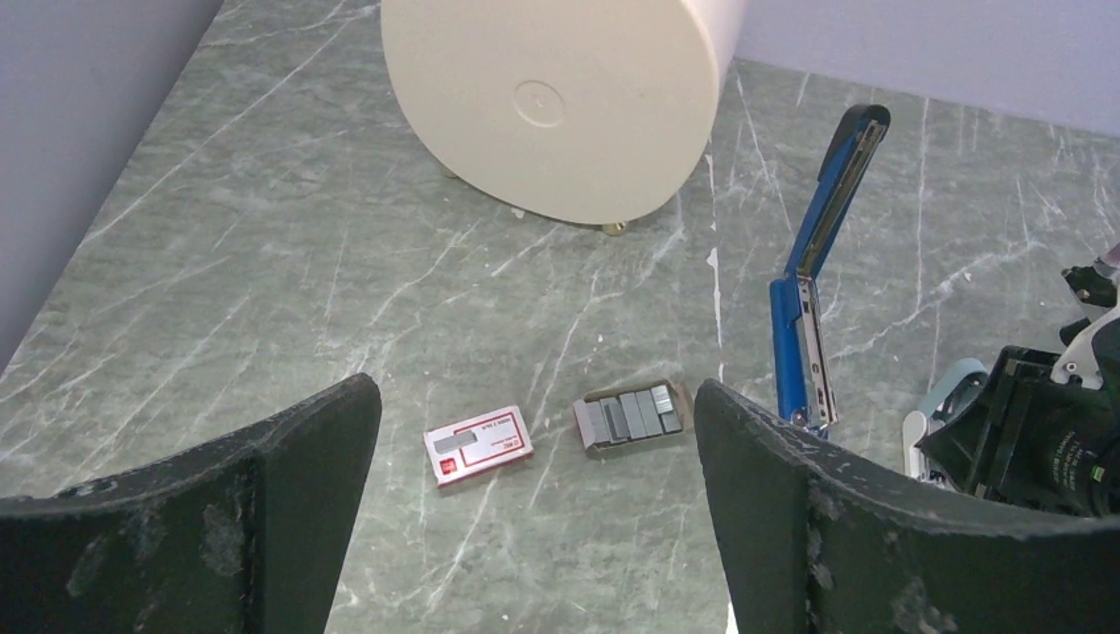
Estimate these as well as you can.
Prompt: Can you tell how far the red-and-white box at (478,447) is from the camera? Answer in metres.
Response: Estimated at 0.388 m.

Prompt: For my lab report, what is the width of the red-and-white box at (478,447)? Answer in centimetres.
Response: I'd estimate 3.6 cm.

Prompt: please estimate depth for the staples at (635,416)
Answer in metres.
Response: I'd say 0.424 m.

